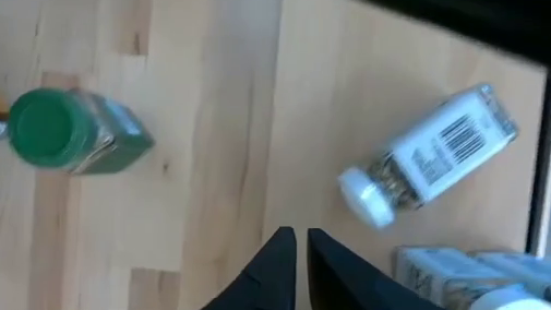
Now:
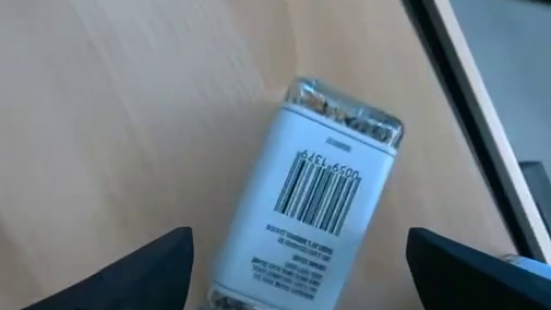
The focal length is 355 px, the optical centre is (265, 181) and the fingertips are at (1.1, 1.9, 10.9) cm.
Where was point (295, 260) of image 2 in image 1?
[434, 161]
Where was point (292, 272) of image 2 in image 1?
[429, 166]
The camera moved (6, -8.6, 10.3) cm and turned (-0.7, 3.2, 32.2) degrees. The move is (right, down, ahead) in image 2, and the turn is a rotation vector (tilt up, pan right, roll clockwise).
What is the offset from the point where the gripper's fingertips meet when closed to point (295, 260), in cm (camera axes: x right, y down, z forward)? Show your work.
In image 1: (434, 161)
Lens distortion: small
With the camera's turn undone = (434, 161) rotated by (0.7, -3.2, -32.2) degrees = (375, 77)
Disparity in y = 77 - 260 = -183 px
Pixels from centre = 77 - 181 = -104 px
Depth = (focal length * move down - pixels from centre * move ahead) / disparity = (355 * (-8.6) - (-104) * 10.3) / (-183) = (-3053 - (-1071.2)) / (-183) = -1981.8 / (-183) = 10.8 cm
Right of the camera = (x - centre x) * depth / focal length = (295 - 265) * 10.8 / 355 = 0.9 cm
Down from the camera = (y - centre y) * depth / focal length = (260 - 181) * 10.8 / 355 = 2.4 cm
Offset = (right, down, depth) - fingertips = (0.9, 2.4, 10.8) - (1.1, 1.9, 10.9) = (-0.2, 0.5, -0.1) cm
If I closed now, would that point be between the fingertips? yes
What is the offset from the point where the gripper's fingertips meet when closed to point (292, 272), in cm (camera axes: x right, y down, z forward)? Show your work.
In image 1: (429, 166)
Lens distortion: small
With the camera's turn undone = (429, 166) rotated by (0.7, -3.2, -32.2) degrees = (373, 84)
Disparity in y = 84 - 272 = -188 px
Pixels from centre = 84 - 181 = -97 px
Depth = (focal length * move down - pixels from centre * move ahead) / disparity = (355 * (-8.6) - (-97) * 10.3) / (-188) = (-3053 - (-999.1)) / (-188) = -2053.9 / (-188) = 10.9 cm
Right of the camera = (x - centre x) * depth / focal length = (292 - 265) * 10.9 / 355 = 0.8 cm
Down from the camera = (y - centre y) * depth / focal length = (272 - 181) * 10.9 / 355 = 2.8 cm
Offset = (right, down, depth) - fingertips = (0.8, 2.8, 10.9) - (1.1, 1.9, 10.9) = (-0.3, 0.9, 0.0) cm
If I closed now, would that point be between the fingertips? yes
